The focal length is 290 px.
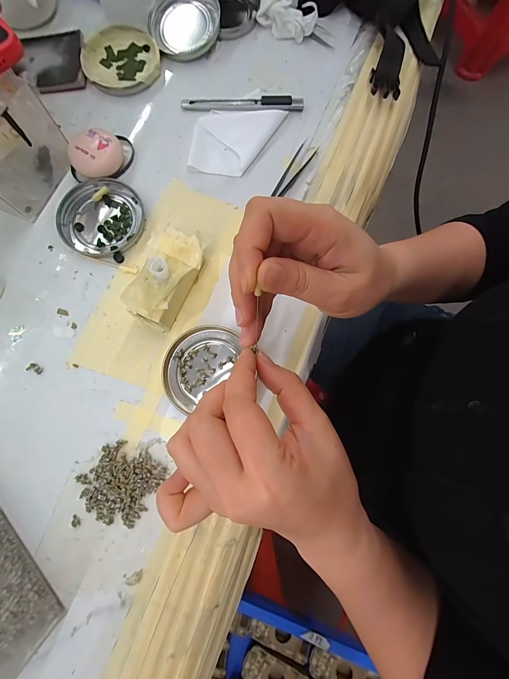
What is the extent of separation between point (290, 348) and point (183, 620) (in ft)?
0.734

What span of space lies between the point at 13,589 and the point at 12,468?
0.085 meters

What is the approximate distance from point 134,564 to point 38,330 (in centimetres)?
21.4

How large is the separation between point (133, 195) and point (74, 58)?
173 millimetres

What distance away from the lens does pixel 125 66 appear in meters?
0.316

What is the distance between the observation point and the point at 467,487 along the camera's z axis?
0.572 feet

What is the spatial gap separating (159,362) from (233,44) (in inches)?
14.21

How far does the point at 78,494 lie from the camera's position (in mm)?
237

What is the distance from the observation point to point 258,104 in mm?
303

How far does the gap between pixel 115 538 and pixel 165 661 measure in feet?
0.299

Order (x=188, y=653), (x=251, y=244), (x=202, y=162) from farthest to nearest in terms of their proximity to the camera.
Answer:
1. (x=202, y=162)
2. (x=188, y=653)
3. (x=251, y=244)

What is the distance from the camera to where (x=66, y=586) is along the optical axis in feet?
0.750

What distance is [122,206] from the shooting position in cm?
28.5

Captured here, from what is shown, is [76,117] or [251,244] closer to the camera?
[251,244]

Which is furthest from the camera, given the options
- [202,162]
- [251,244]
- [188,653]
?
[202,162]

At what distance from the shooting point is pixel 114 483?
0.235m

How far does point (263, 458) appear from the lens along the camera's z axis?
0.441 feet

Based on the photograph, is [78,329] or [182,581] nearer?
[182,581]

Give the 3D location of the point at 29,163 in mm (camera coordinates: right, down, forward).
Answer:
(-200, -156, 259)

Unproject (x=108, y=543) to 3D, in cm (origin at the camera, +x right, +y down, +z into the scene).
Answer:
(-11.7, 16.4, 23.4)

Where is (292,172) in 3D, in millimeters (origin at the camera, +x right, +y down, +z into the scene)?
(39, -168, 294)

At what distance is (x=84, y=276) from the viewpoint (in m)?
0.273
